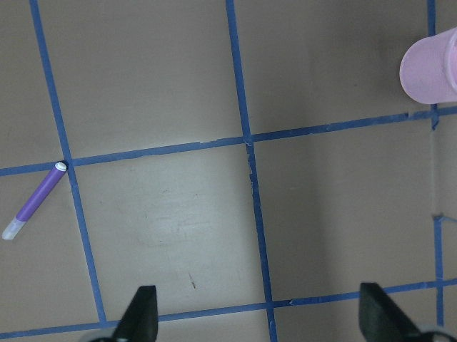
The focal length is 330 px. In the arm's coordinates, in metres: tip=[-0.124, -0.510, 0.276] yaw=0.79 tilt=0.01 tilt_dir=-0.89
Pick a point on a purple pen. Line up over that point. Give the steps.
Purple pen: at (53, 177)
Spot straight below the gripper: (241, 188)
Error right in the image ≈ -0.245 m
Error up in the image ≈ 0.021 m
Image right, in the arm's axes = (cos(yaw), sin(yaw)) = (cos(0.79), sin(0.79)) = (0.704, 0.710)
Image up, in the arm's axes = (-sin(yaw), cos(yaw)) = (-0.710, 0.704)
Move = error right × image right + error up × image up = -0.245 × (0.704, 0.710) + 0.021 × (-0.710, 0.704) = (-0.187, -0.159) m
New position = tip + move = (-0.124, -0.510) + (-0.187, -0.159) = (-0.311, -0.669) m
Length of the move = √((-0.187)² + (-0.159)²) = 0.245 m
Already lined up (within 0.02 m)? 0.245 ≥ 0.02, so no
